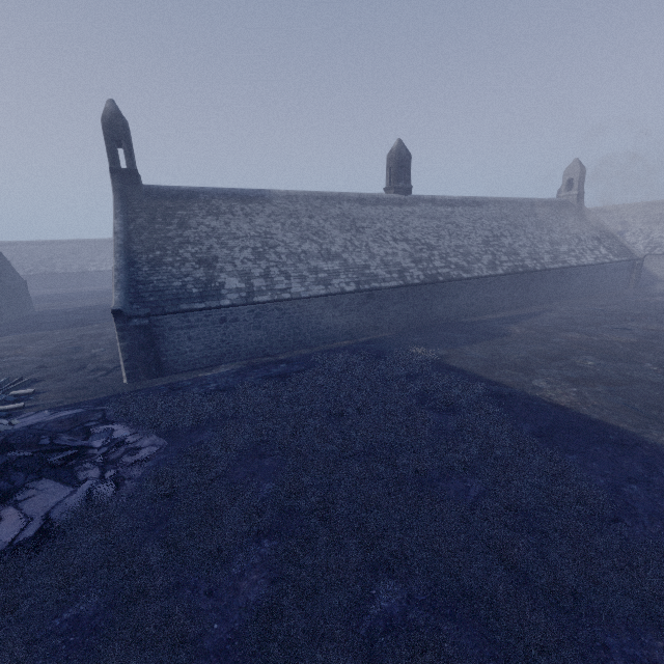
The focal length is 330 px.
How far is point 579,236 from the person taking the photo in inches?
1233

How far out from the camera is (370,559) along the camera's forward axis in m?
5.40

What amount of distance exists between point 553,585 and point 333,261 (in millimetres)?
16874

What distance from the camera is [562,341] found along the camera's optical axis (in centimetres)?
1722

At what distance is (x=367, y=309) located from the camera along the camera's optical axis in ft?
64.1

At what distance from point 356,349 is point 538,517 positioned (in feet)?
39.2

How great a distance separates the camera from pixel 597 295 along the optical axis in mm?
30031

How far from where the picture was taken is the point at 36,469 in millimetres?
7961

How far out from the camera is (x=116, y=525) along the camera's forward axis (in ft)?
21.4

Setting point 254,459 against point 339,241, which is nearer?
point 254,459

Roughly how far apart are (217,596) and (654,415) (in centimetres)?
1247

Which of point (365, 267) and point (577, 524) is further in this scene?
point (365, 267)

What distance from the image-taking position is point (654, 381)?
12195 mm

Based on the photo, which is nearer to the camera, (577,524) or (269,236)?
(577,524)

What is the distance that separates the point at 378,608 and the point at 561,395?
9.84 m

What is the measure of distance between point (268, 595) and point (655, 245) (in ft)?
173

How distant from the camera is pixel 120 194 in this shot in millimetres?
17562

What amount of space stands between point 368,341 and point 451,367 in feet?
18.1

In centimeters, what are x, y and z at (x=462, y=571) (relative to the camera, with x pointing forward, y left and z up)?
(500, -196, -360)

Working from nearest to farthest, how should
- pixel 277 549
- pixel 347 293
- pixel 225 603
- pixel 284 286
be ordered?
pixel 225 603
pixel 277 549
pixel 284 286
pixel 347 293

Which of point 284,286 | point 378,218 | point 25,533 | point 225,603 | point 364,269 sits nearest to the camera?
point 225,603

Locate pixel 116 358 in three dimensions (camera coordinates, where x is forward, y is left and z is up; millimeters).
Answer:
(17922, 11621, -1428)

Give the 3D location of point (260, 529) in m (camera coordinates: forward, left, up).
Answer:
(6.42, 1.37, -3.82)
